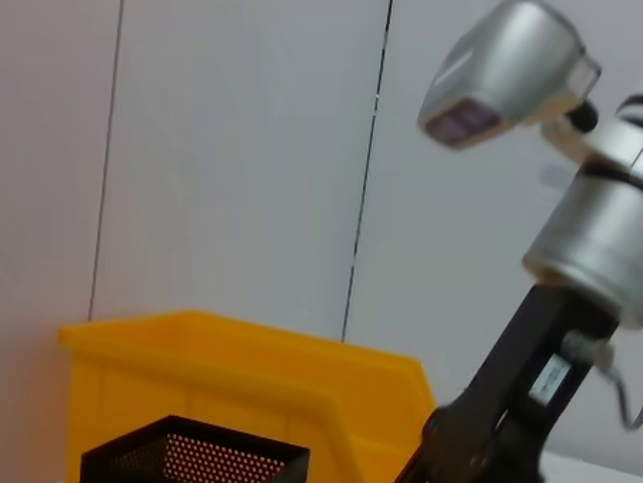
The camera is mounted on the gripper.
Q: How much distance separates the camera from the surface at (85,480)? Report lengths in cm.
A: about 33.2 cm
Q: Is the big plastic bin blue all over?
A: No, it's yellow.
Q: I need to know which is nearer the camera, the surface at (183,22) or the point at (236,376).
A: the point at (236,376)
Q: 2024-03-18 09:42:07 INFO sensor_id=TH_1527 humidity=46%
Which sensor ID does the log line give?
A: The sensor ID is TH_1527.
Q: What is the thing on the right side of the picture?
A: A robot arm.
Q: Using depth, how far is the surface at (330,75) from the point at (236,376)? Report lengths in cm.
A: about 45.9 cm
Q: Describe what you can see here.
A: A yellow plastic bin and a black mesh container sit in front of a pale panelled wall, with a silver and black robot arm on the right.
